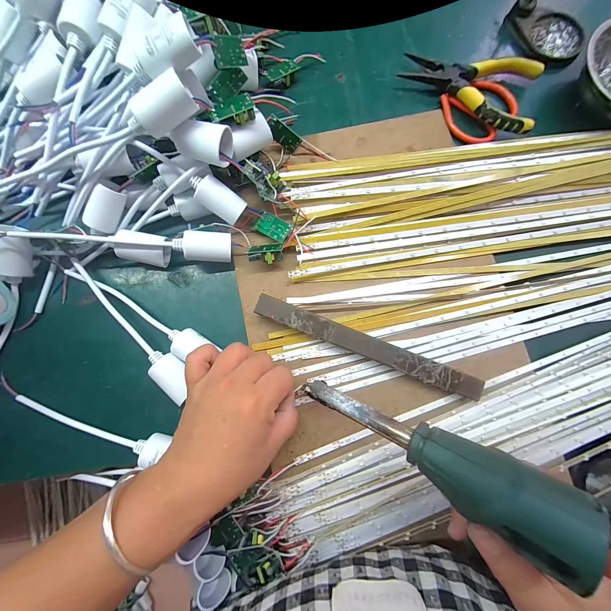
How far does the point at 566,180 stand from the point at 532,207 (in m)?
0.036

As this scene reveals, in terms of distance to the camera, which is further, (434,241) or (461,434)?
(434,241)

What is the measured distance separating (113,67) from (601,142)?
1.519 feet

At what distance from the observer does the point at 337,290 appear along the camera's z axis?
0.269 metres

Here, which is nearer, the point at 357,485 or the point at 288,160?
the point at 357,485

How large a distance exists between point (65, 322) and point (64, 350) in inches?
1.09

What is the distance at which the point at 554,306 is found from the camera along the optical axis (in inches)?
10.32

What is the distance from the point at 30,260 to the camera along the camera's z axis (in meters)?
0.259

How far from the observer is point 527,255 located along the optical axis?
0.905ft

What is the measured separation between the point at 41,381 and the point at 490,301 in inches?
17.64

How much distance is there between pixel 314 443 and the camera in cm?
24.7

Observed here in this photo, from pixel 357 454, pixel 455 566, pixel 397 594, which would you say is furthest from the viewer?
pixel 357 454

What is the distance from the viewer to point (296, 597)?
0.558 feet

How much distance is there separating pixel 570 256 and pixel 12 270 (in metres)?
0.552

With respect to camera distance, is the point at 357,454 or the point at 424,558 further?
the point at 357,454

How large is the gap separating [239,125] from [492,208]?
261 millimetres

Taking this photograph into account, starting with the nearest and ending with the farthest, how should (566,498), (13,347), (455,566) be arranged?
(566,498)
(455,566)
(13,347)

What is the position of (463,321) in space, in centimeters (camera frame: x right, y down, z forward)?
(15.7, 1.6, 26.3)

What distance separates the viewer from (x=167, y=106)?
7.60 inches

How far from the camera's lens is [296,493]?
0.226m

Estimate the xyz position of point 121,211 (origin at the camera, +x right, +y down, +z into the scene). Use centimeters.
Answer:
(-17.8, -9.1, 25.6)

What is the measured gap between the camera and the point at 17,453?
24.8 cm

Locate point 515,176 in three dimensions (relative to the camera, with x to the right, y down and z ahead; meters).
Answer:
(0.211, -0.129, 0.266)
